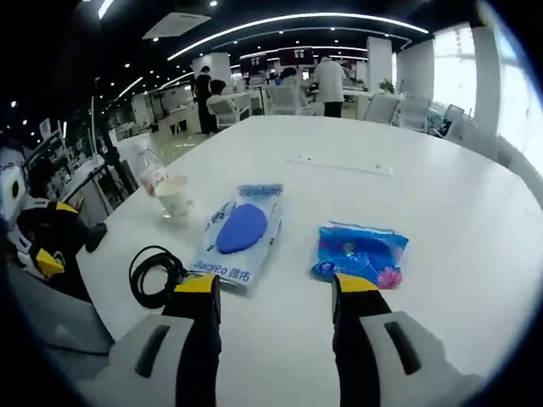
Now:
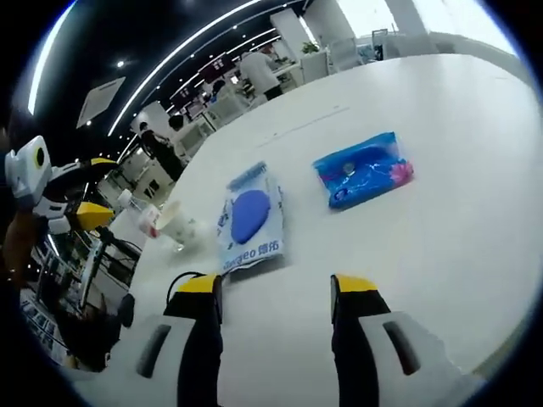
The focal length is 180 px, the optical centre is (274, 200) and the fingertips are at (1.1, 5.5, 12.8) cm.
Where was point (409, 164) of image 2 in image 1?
[401, 274]
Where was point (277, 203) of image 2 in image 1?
[270, 239]
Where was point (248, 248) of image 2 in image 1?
[222, 263]
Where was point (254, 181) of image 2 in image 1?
[264, 199]
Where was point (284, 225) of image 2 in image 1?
[265, 261]
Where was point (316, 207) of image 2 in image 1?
[300, 262]
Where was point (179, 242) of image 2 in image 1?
[169, 212]
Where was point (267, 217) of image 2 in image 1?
[255, 244]
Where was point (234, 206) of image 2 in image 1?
[234, 211]
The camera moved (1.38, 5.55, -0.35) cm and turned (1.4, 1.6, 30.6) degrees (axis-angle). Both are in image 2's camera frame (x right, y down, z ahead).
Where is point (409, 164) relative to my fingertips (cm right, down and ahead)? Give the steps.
Match in image 1: (401, 274)
Lens distortion: too large to triangulate
Depth ≈ 18.5 cm
Right of the camera ≈ 17.8 cm
Down from the camera ≈ -4.8 cm
From the fingertips = (right, down, depth) - fingertips = (17.8, -4.8, 18.5) - (1.1, 5.5, 12.8) = (16.7, -10.3, 5.7) cm
Between the fingers? no
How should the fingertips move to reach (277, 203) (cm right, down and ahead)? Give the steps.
Match in image 1: (270, 239)
Lens distortion: small
Corrected for the turn = (270, 239) rotated by (-1.4, -1.6, -30.6) degrees = (287, 241)
Parallax in y = 241 - 203 = 38 px
Pixels from centre = 241 - 200 = 41 px
Depth = (focal length · move down - pixels from centre · move ahead) / parallax = (180 · 5.55 - 41 · (-0.35)) / 38 = (999 - (-14.35)) / 38 = 1013.35 / 38 = 26.7 cm
Right of the camera = (x - centre x) · depth / focal length = (277 - 274) · 26.7 / 180 = 0.4 cm
Down from the camera = (y - centre y) · depth / focal length = (203 - 200) · 26.7 / 180 = 0.4 cm
From the fingertips = (right, down, depth) - fingertips = (0.4, 0.4, 26.7) - (1.1, 5.5, 12.8) = (-0.7, -5.1, 13.9) cm
Between the fingers? no
